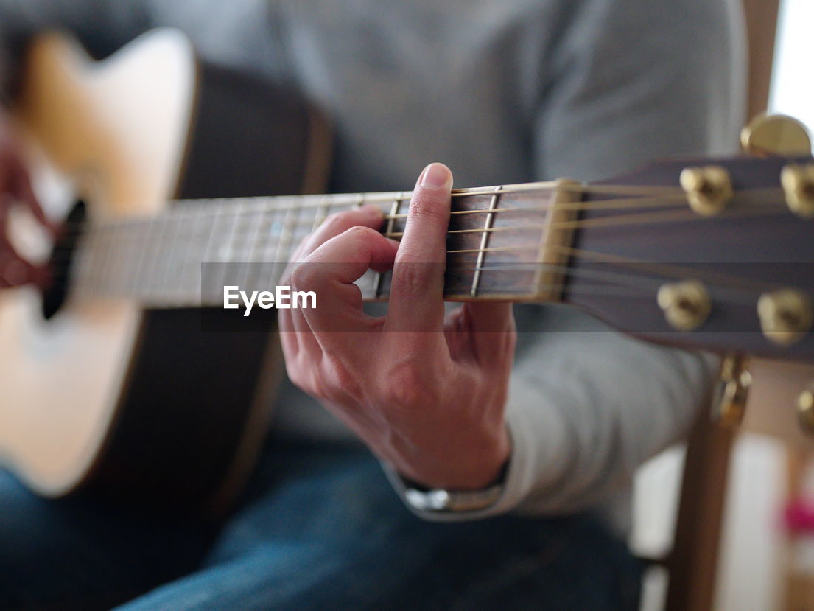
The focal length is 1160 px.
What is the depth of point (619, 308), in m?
0.429
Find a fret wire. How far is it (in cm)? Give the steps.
Position in the image: (483, 244)
Endpoints: (472, 296), (497, 189)
Size in the image = √((497 − 472)² + (296 − 189)²) = 110 px
True size ≈ 4.3 cm
Distance = focal length × true size / size in the image = 1160 × 4.3 / 110 = 45.3 cm
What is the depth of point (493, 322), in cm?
49.8
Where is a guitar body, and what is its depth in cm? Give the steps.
Position in the image: (113, 347)
Endpoints: (42, 490), (197, 60)
Size in the image = √((197 − 42)² + (490 − 60)²) = 457 px
True size ≈ 30.1 cm
Distance = focal length × true size / size in the image = 1160 × 30.1 / 457 = 76.4 cm
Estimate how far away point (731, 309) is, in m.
0.406
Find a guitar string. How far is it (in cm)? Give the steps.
Position in the image: (548, 191)
Endpoints: (67, 230), (780, 191)
Size in the image = √((780 − 67)² + (230 − 191)²) = 714 px
True size ≈ 26.1 cm
Distance = focal length × true size / size in the image = 1160 × 26.1 / 714 = 42.4 cm
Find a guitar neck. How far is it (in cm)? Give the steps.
Position in the image: (279, 226)
Endpoints: (76, 256), (570, 234)
Size in the image = √((570 − 76)² + (256 − 234)²) = 494 px
True size ≈ 24.0 cm
Distance = focal length × true size / size in the image = 1160 × 24.0 / 494 = 56.4 cm
